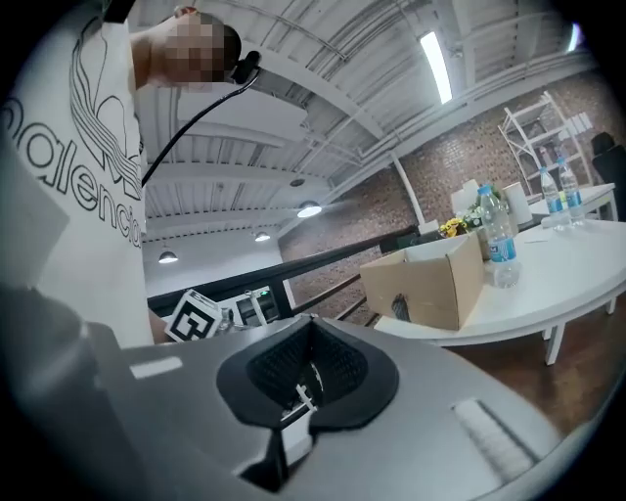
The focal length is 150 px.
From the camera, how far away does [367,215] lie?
10.129 feet

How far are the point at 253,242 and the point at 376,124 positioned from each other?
4.512 m

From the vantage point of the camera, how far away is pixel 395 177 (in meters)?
2.508

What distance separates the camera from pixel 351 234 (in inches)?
135.40

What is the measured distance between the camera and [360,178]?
3.028 m

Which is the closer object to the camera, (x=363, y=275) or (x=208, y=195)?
(x=363, y=275)

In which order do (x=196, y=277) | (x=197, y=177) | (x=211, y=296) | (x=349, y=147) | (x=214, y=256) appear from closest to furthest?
(x=211, y=296), (x=197, y=177), (x=349, y=147), (x=196, y=277), (x=214, y=256)

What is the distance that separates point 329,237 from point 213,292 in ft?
11.853

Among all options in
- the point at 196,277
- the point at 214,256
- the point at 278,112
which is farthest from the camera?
the point at 214,256

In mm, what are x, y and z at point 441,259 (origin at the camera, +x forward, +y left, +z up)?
(179, -190, -17)

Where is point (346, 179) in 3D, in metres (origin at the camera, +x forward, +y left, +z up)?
(3.129, -0.751, 1.552)

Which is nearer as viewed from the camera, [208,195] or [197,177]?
[197,177]

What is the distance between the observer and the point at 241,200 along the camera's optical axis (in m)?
3.072

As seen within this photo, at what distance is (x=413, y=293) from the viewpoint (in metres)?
0.238

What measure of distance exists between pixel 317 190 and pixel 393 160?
1.906 meters

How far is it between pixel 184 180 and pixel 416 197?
3.749 metres

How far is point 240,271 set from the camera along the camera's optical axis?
429.5 centimetres

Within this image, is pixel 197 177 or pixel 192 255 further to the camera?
pixel 192 255

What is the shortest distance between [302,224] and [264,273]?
418.7cm

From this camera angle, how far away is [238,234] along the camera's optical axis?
444.2 centimetres

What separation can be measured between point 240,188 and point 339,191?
2255mm

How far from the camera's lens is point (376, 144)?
7.264ft

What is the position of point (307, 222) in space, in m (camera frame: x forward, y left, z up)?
(4.499, 0.182, 0.785)
